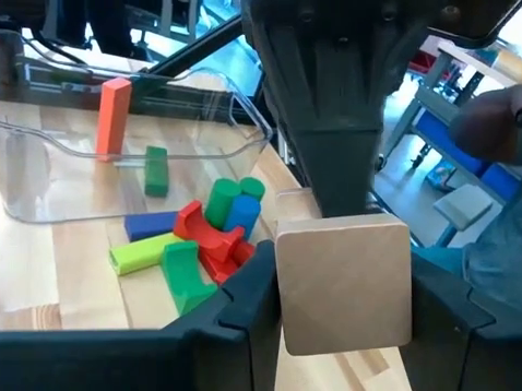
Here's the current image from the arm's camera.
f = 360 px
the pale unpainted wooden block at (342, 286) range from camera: 80 millimetres.
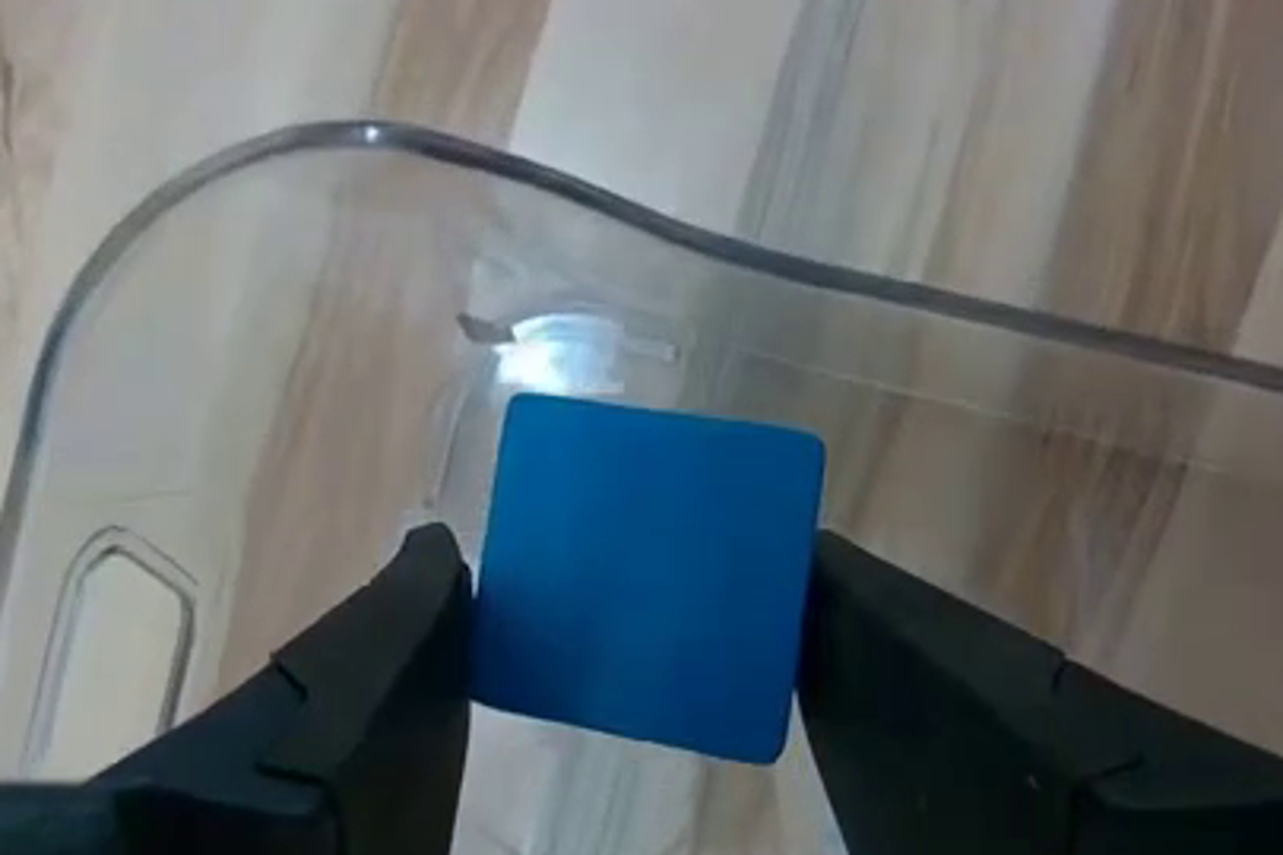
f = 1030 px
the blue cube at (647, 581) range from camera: 96 millimetres.
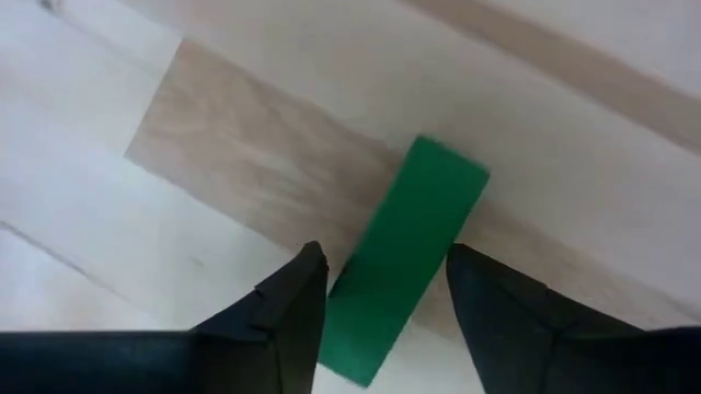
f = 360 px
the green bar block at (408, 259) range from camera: 103 millimetres.
